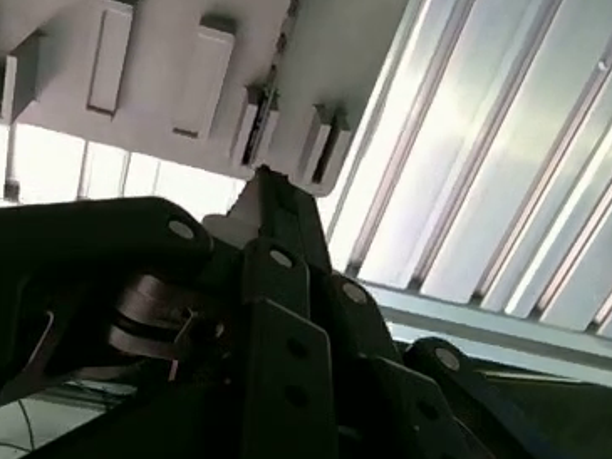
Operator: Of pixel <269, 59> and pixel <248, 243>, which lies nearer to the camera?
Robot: pixel <248, 243>
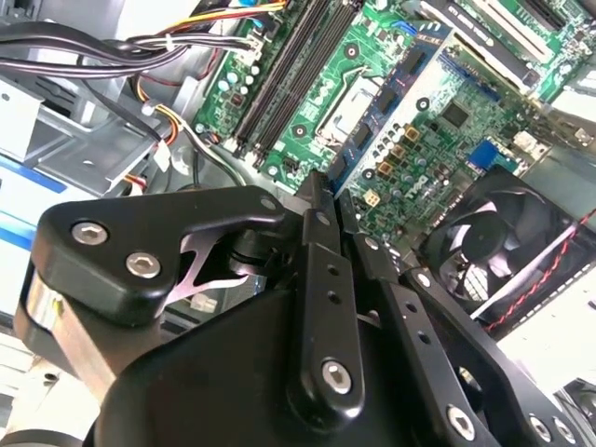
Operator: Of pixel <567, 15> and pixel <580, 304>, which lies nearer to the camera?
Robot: pixel <580, 304>
